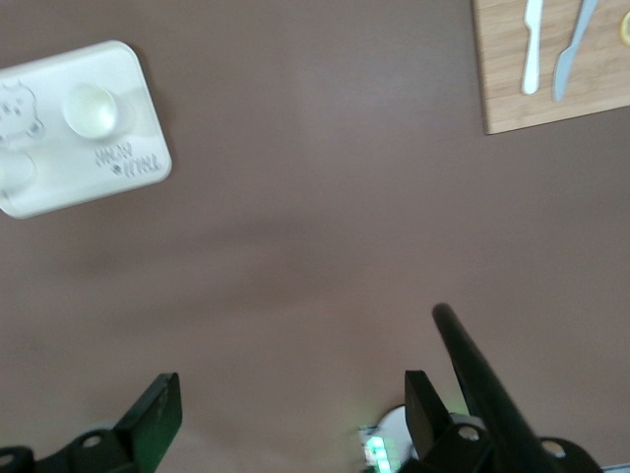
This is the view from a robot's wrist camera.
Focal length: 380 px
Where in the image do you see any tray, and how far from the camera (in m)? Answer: (108, 168), 0.64 metres
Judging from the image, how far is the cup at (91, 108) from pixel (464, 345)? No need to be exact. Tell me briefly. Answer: Taking depth into account, the cup at (91, 108) and pixel (464, 345) are 0.67 metres apart.
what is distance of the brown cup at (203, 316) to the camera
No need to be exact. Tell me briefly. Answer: This image doesn't seem to have a brown cup in it.
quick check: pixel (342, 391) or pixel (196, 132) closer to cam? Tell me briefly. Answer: In the comparison between pixel (342, 391) and pixel (196, 132), the closer to the camera is pixel (196, 132).
